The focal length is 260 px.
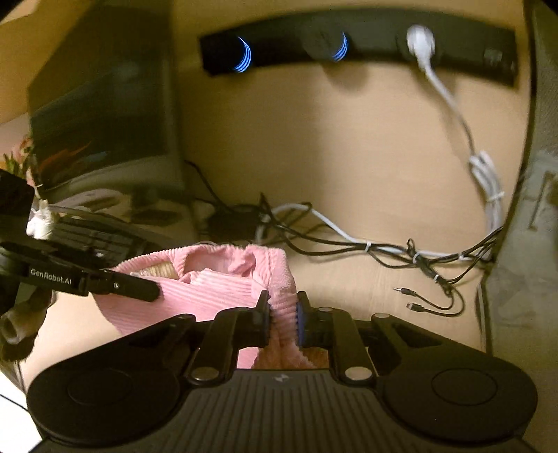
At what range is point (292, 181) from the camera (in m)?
0.445

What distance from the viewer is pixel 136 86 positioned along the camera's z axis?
0.833ft

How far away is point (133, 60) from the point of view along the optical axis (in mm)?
235

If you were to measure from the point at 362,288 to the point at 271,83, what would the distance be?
1.133ft

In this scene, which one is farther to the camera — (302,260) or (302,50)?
(302,260)

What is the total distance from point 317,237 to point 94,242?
0.443 m

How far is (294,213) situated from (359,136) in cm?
17.3

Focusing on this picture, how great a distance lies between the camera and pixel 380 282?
0.364 m

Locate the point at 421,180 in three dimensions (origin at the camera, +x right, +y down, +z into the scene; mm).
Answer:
(211, -87, 354)

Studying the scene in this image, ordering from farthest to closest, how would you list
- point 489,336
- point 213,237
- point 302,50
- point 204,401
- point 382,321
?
1. point 213,237
2. point 302,50
3. point 489,336
4. point 382,321
5. point 204,401

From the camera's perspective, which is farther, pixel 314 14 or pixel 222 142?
pixel 222 142

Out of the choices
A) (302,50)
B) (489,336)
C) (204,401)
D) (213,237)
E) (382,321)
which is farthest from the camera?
(213,237)

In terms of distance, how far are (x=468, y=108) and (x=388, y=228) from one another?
0.775ft

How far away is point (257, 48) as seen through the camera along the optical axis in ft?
1.086

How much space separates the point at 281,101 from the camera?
14.85 inches

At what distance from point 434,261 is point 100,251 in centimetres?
59.2

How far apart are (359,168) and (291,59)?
0.666 feet

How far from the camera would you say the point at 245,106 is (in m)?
0.405

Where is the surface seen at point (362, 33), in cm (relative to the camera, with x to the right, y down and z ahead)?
(10.6, -27.3, 25.8)

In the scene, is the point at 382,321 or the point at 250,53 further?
the point at 250,53

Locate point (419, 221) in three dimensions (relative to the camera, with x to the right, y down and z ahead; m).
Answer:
(0.221, -0.027, 0.386)

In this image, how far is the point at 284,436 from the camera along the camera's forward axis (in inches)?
1.45

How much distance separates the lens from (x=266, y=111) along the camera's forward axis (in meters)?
0.396
